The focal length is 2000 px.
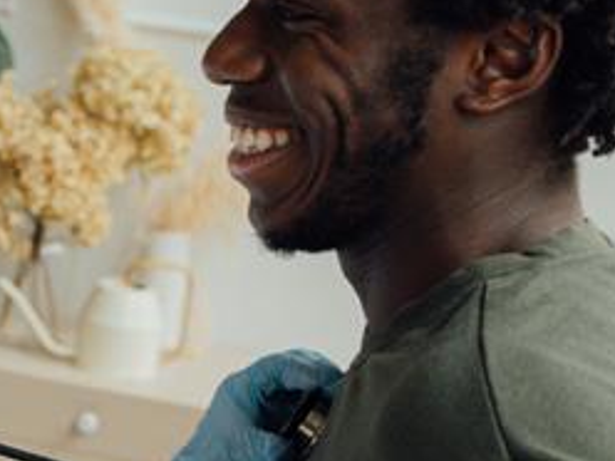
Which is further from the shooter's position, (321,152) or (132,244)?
(132,244)

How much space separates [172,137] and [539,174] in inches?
61.6

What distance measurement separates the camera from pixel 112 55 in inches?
95.0

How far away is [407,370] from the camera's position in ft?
2.66

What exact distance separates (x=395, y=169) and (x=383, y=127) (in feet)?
0.08

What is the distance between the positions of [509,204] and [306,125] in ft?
0.30

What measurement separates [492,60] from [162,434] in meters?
1.55

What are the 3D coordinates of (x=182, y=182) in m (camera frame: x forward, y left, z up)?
(2.58, 0.16, 0.06)

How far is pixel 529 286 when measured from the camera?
838mm

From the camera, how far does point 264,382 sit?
118cm

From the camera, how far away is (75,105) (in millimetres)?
2431

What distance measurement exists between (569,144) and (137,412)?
152 centimetres

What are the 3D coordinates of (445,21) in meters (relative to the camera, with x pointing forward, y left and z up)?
(0.83, -0.05, 0.09)

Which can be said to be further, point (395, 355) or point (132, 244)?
point (132, 244)

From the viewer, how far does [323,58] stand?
854 millimetres

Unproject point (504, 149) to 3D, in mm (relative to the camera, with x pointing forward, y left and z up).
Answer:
(874, -81, 34)

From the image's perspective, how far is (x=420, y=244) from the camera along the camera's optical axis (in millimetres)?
888

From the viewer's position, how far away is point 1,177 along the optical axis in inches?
96.5

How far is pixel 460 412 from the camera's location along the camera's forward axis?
2.50 feet

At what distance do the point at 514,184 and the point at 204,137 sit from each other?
1.76m
